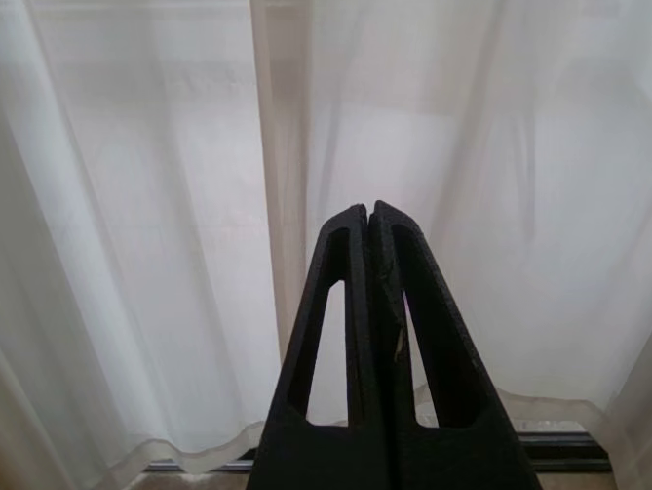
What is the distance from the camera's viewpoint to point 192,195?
0.692 metres

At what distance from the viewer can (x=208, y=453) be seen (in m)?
1.092

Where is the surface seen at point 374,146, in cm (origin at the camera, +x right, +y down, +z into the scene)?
(5.1, -10.2, 65.8)

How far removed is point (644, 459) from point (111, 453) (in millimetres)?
868

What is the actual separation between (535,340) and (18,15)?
0.816 meters

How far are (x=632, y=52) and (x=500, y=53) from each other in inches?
5.33

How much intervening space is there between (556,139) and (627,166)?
103 mm

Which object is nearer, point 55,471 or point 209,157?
point 209,157

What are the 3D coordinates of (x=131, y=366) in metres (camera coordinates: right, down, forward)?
(-0.284, 0.178, 0.910)

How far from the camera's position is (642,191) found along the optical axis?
0.753m

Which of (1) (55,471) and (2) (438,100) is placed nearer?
(2) (438,100)

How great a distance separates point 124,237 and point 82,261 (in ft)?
0.243

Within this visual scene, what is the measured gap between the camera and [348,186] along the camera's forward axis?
69.0 centimetres

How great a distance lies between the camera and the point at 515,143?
0.691m

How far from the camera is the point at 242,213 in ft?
2.370

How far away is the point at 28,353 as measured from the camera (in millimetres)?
795

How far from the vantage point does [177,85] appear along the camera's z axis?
600mm

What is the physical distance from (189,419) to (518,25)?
2.500 feet

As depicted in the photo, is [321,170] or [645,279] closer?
[321,170]

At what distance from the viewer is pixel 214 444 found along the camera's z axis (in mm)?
1083

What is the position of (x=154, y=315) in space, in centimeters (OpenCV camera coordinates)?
(-22.7, 9.4, 82.9)
